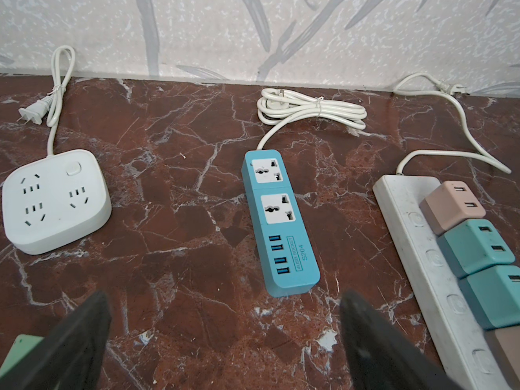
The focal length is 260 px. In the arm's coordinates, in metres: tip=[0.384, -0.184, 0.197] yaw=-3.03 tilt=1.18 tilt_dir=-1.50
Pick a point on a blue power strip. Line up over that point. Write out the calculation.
Blue power strip: pixel (287, 257)
Spot straight below the gripper: (199, 365)
Error right in the image: about 0.084 m
Error up in the image: about 0.079 m
Image right, in the arm's axes = (cos(yaw), sin(yaw)) = (cos(-3.03), sin(-3.03)) = (-0.994, -0.111)
Image up, in the arm's axes = (-sin(yaw), cos(yaw)) = (0.111, -0.994)
Move = error right * image right + error up * image up = 0.084 * (-0.994, -0.111) + 0.079 * (0.111, -0.994) = (-0.075, -0.088) m
Goal = tip + move = (0.384, -0.184) + (-0.075, -0.088) = (0.309, -0.272) m
Distance to move = sqrt((-0.075)^2 + (-0.088)^2) = 0.116 m
Lined up already (within 0.02 m)? 0.116 >= 0.02, so no
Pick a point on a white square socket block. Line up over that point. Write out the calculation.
White square socket block: pixel (54, 192)
Spot straight below the gripper: (199, 365)
Error right in the image: about -0.167 m
Error up in the image: about 0.139 m
Image right, in the arm's axes = (cos(yaw), sin(yaw)) = (cos(-3.03), sin(-3.03)) = (-0.994, -0.111)
Image up, in the arm's axes = (-sin(yaw), cos(yaw)) = (0.111, -0.994)
Move = error right * image right + error up * image up = -0.167 * (-0.994, -0.111) + 0.139 * (0.111, -0.994) = (0.181, -0.120) m
Goal = tip + move = (0.384, -0.184) + (0.181, -0.120) = (0.565, -0.304) m
Distance to move = sqrt(0.181^2 + (-0.120)^2) = 0.217 m
Lined up already (within 0.02 m)? 0.217 >= 0.02, so no
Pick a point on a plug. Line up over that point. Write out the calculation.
Plug: pixel (502, 297)
Spot straight below the gripper: (199, 365)
Error right in the image: about 0.257 m
Error up in the image: about 0.038 m
Image right, in the arm's axes = (cos(yaw), sin(yaw)) = (cos(-3.03), sin(-3.03)) = (-0.994, -0.111)
Image up, in the arm's axes = (-sin(yaw), cos(yaw)) = (0.111, -0.994)
Move = error right * image right + error up * image up = 0.257 * (-0.994, -0.111) + 0.038 * (0.111, -0.994) = (-0.251, -0.066) m
Goal = tip + move = (0.384, -0.184) + (-0.251, -0.066) = (0.133, -0.250) m
Distance to move = sqrt((-0.251)^2 + (-0.066)^2) = 0.260 m
Lined up already (within 0.02 m)? 0.260 >= 0.02, so no
